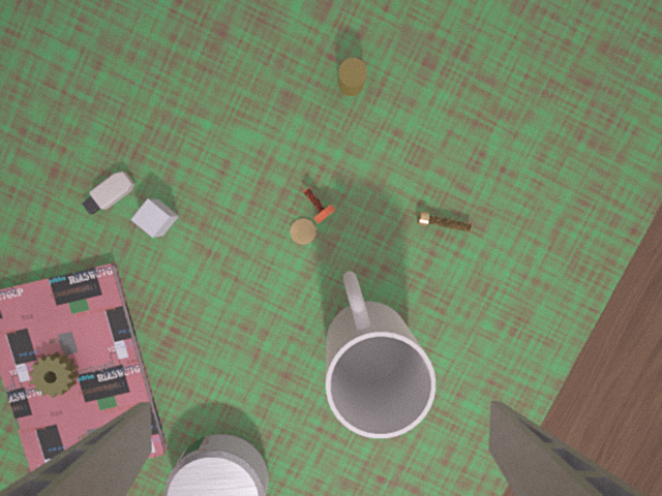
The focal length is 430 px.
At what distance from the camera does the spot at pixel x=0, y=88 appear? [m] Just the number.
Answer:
0.367
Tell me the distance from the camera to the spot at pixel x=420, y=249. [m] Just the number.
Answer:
0.381
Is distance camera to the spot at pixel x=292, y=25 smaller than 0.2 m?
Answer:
No
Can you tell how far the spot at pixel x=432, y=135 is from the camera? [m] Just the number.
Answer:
0.373
